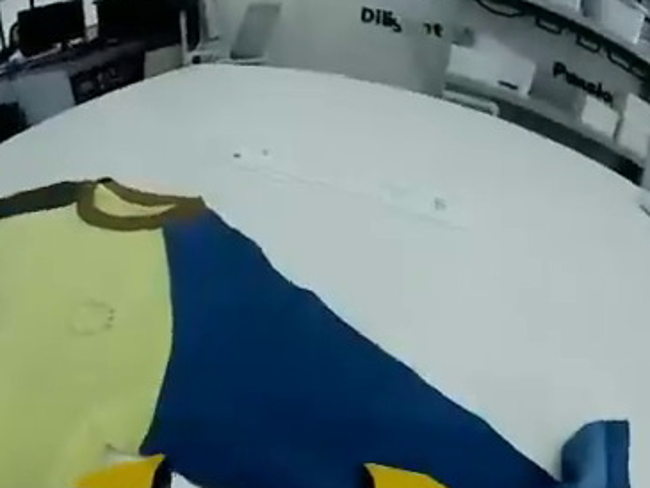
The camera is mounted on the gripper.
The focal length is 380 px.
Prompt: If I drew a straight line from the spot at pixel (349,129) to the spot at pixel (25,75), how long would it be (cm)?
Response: Taking depth into account, the spot at pixel (349,129) and the spot at pixel (25,75) are 215.0 cm apart.

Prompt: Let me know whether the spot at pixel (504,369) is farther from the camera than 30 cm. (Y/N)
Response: N

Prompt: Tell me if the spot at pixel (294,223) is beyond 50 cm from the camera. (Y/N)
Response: N

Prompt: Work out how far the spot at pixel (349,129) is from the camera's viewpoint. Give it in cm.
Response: The depth of the spot at pixel (349,129) is 54.1 cm.

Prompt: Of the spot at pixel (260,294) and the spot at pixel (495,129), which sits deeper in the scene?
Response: Comparing the spot at pixel (495,129) and the spot at pixel (260,294), the more distant object is the spot at pixel (495,129).

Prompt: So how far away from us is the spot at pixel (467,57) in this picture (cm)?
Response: The camera is separated from the spot at pixel (467,57) by 163.4 cm.

